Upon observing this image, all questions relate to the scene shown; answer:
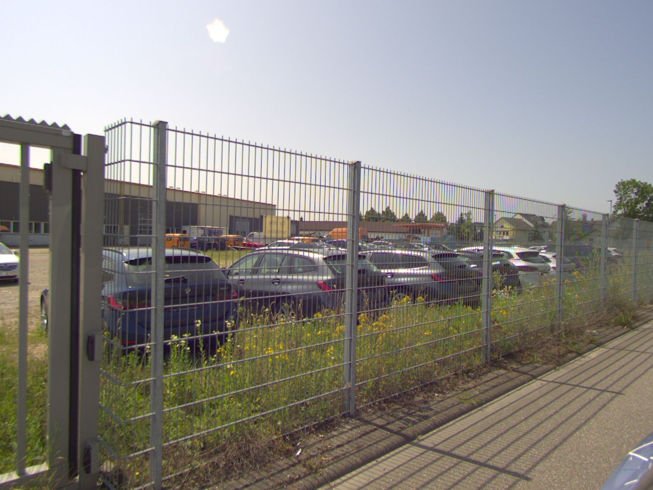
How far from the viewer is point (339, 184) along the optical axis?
3.45 m

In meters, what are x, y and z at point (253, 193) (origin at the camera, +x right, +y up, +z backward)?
(-0.49, 0.33, -2.83)

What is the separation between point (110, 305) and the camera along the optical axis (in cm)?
458

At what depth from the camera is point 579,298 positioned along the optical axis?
801cm

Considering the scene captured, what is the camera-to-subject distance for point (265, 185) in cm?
289

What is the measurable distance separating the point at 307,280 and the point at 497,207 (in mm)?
3200

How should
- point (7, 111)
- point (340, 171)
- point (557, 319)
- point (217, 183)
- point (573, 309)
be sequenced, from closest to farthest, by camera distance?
point (7, 111)
point (217, 183)
point (340, 171)
point (557, 319)
point (573, 309)

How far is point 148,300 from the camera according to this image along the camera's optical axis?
4649mm

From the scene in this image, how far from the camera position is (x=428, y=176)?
4.31 metres

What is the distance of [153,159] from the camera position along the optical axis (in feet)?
7.56

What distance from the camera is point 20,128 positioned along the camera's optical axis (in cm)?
217

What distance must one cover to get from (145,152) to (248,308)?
221 inches

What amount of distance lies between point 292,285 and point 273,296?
470 millimetres

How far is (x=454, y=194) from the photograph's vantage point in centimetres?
479

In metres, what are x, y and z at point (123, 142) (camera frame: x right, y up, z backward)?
(-1.17, 0.57, -2.39)

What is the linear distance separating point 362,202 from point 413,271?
1.02m

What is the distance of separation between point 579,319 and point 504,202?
135 inches

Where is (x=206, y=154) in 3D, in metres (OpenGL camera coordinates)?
(-0.74, 0.53, -2.56)

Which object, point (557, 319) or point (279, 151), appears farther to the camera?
point (557, 319)

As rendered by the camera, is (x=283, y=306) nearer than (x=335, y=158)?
No

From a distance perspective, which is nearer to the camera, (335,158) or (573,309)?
(335,158)

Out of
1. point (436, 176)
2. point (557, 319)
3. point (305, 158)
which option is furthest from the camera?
point (557, 319)

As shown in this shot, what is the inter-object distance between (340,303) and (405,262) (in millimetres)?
2482
